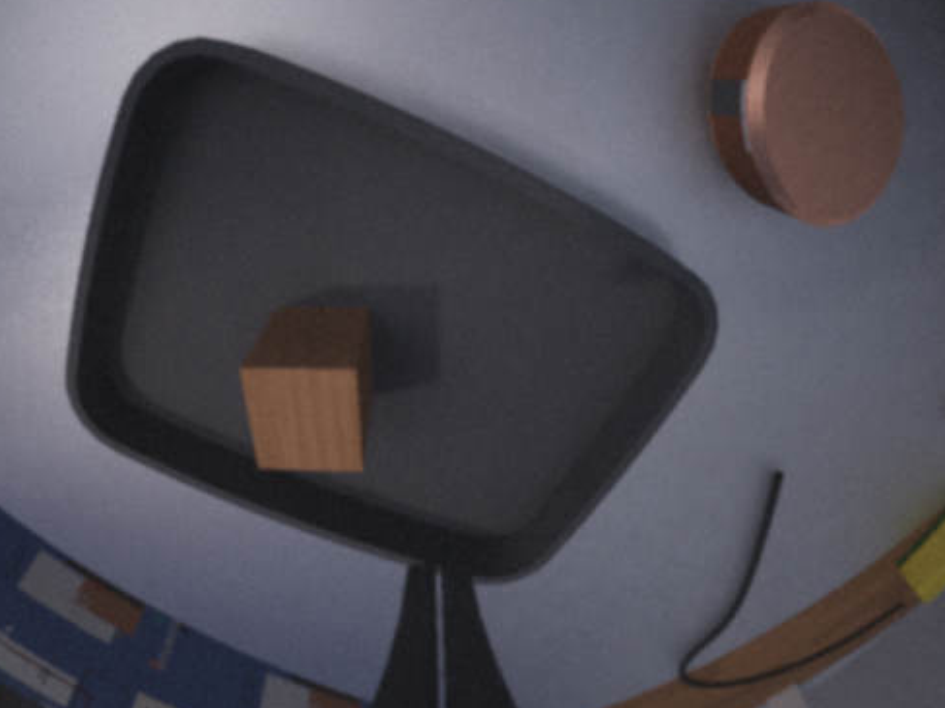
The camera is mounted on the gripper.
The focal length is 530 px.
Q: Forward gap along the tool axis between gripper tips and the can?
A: 3.2 inches
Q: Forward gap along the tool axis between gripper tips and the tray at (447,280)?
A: 4.5 inches
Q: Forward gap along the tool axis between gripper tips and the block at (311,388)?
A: 2.6 inches
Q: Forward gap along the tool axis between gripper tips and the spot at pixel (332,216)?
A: 4.5 inches
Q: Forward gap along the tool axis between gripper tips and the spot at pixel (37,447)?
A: 4.8 inches
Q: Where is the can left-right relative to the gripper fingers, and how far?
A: Right: 5.1 inches
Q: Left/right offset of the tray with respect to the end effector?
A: Right: 0.2 inches
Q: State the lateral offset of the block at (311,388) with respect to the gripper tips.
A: Left: 1.5 inches
